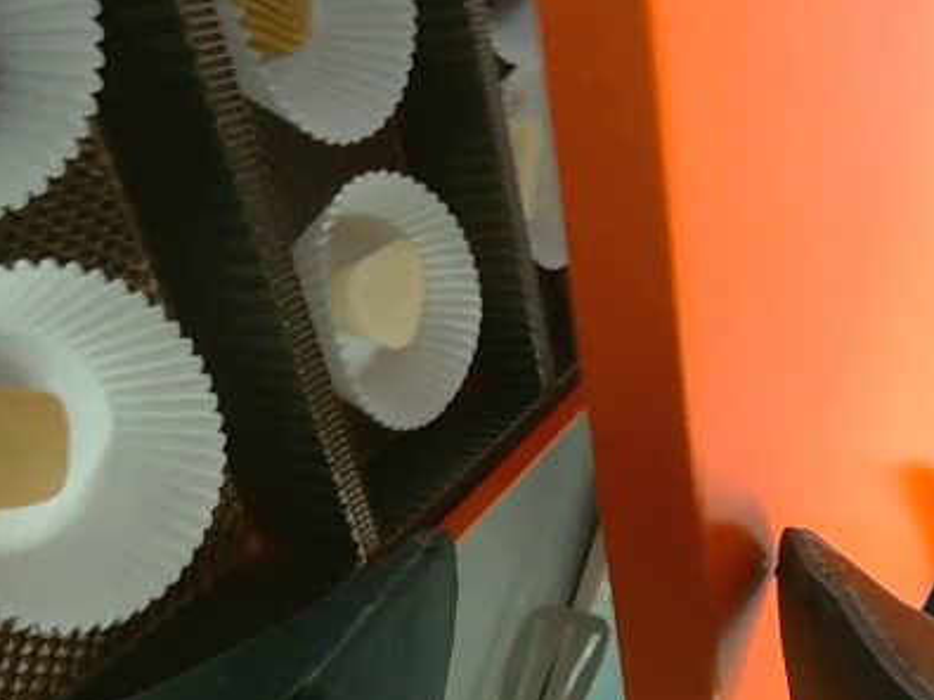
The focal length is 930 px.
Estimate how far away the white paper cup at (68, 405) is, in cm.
18.6
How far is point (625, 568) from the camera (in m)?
0.131
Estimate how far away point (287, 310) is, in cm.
22.2
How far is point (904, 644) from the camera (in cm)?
9.6
